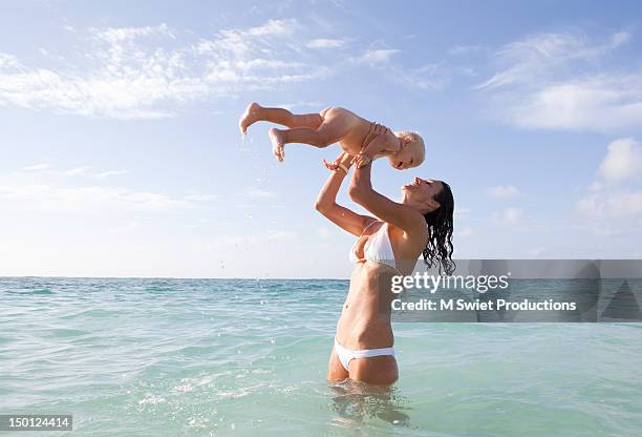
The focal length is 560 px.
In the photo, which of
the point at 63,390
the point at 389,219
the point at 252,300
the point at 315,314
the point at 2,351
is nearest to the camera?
the point at 389,219

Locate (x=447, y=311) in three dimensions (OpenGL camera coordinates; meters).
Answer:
(3.20, -2.35, -14.17)

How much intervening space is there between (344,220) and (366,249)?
0.60 metres

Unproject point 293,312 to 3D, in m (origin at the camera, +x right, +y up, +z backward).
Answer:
(-0.64, -2.18, -12.96)

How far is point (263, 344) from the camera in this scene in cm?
785

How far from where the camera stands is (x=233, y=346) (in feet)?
25.0

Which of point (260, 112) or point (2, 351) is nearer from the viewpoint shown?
point (260, 112)

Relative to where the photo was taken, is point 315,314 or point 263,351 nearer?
point 263,351

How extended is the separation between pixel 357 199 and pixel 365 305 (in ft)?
2.37

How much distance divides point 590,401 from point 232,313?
853cm

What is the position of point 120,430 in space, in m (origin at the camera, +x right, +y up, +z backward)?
(-1.36, -1.44, -3.80)

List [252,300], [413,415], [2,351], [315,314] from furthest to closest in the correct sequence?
[252,300]
[315,314]
[2,351]
[413,415]

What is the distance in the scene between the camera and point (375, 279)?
3.67 metres

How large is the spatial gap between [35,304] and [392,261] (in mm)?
13295

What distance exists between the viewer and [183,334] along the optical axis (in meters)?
8.58

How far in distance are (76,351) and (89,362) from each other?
0.89 metres

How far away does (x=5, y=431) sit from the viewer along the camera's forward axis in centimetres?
384

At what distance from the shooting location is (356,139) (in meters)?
3.79

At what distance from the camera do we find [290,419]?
3971 millimetres

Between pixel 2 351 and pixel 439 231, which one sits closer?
pixel 439 231

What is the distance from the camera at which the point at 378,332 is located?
3607 mm

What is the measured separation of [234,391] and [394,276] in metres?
2.11

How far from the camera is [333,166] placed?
4.09 m
